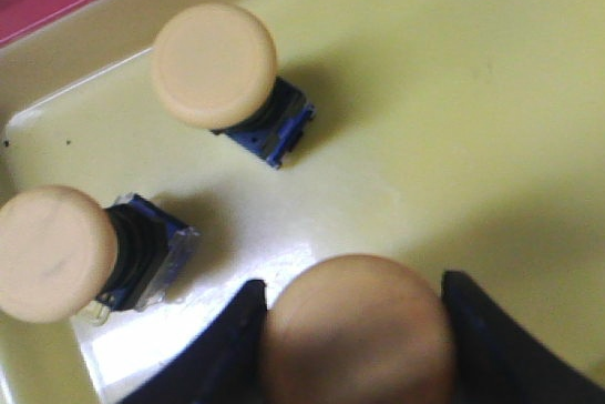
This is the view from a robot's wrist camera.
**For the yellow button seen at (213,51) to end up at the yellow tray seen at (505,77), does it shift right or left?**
right

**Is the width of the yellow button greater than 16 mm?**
yes

